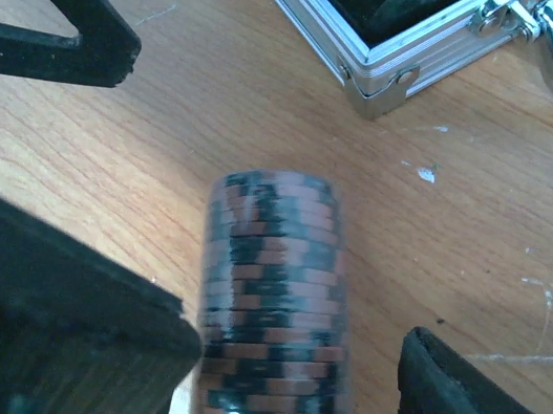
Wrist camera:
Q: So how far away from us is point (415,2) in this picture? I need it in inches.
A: 5 in
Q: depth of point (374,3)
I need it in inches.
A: 6 in
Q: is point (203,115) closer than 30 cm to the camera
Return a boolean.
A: true
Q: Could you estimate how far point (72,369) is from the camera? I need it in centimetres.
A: 4 cm
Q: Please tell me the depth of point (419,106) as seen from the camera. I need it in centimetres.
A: 14 cm
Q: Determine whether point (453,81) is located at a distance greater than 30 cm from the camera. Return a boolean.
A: false
